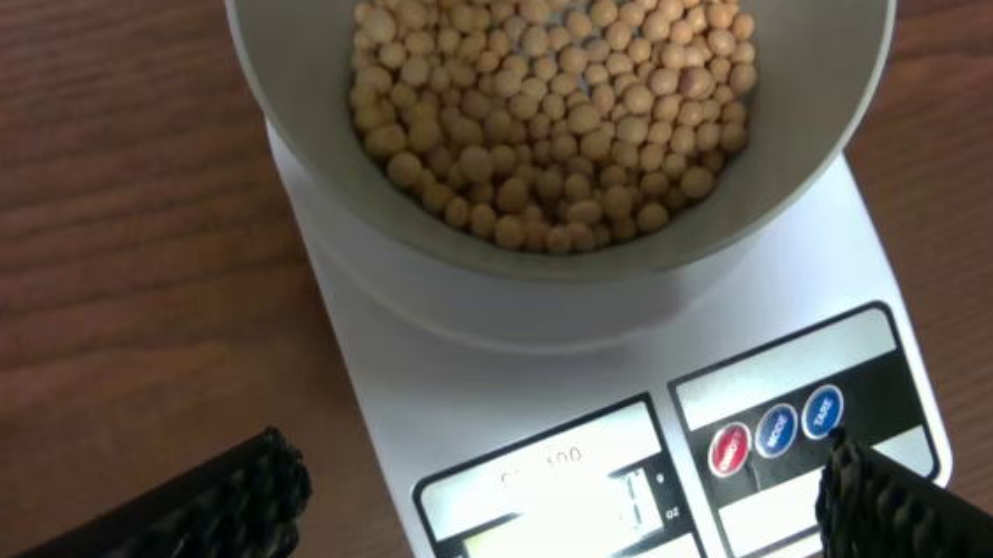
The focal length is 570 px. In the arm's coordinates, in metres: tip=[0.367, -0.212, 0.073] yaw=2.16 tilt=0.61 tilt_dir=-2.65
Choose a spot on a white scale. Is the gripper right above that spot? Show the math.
White scale: at (601, 416)
Going straight down, the gripper lands at: (549, 432)
Gap right in the picture ≈ 0.014 m
Gap up in the picture ≈ 0.004 m
Picture right, in the arm's axes = (cos(yaw), sin(yaw)) = (cos(2.16), sin(2.16)) = (-0.556, 0.831)
Picture up, in the arm's axes = (-sin(yaw), cos(yaw)) = (-0.831, -0.556)
Move = gap right · picture right + gap up · picture up = 0.014 · (-0.556, 0.831) + 0.004 · (-0.831, -0.556) = (-0.011, 0.009) m
Goal = tip + move = (0.367, -0.212) + (-0.011, 0.009) = (0.356, -0.203) m
Length of the move = √((-0.011)² + 0.009²) = 0.014 m
Lined up (within 0.02 m)? 0.014 < 0.02, so yes
